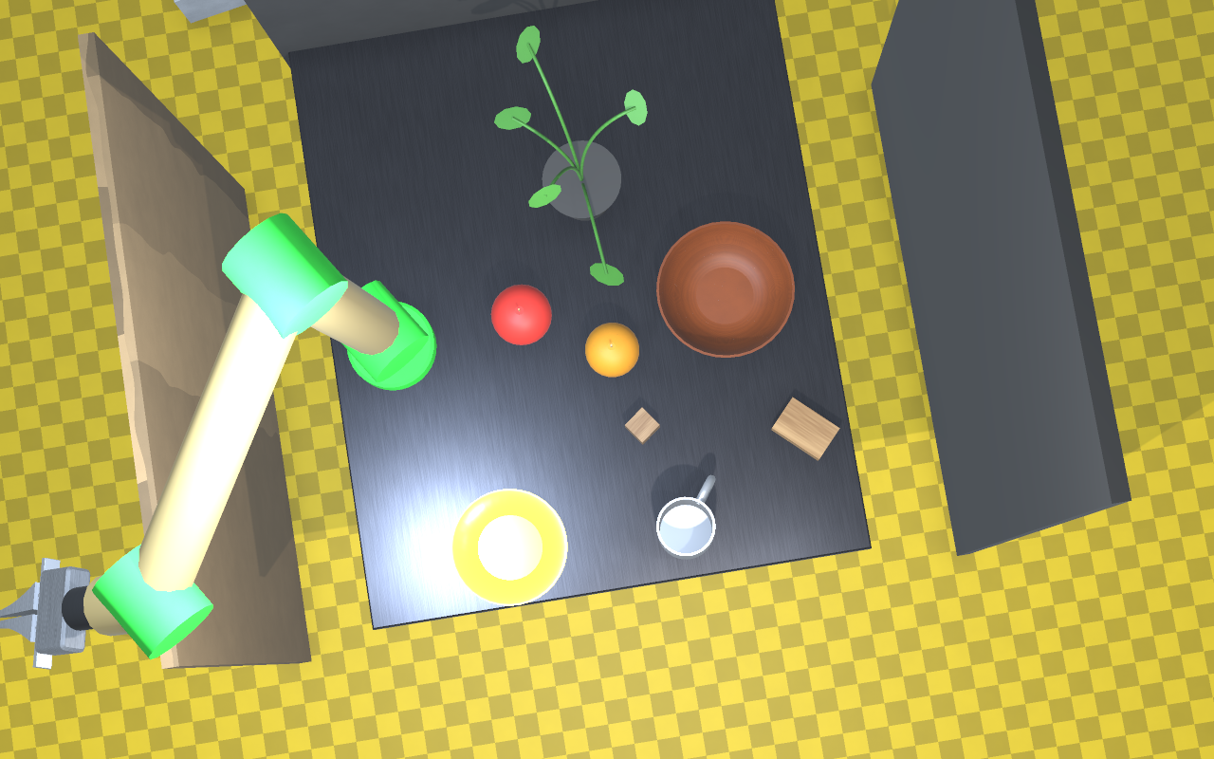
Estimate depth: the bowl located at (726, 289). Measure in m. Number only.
2.64
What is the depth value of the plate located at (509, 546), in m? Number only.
2.61
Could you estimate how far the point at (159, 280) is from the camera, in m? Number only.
2.71
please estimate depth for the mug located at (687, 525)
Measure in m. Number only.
2.61
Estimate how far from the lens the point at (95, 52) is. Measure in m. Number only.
2.56
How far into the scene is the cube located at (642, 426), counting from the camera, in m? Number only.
2.60
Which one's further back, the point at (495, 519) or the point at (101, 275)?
point at (101, 275)
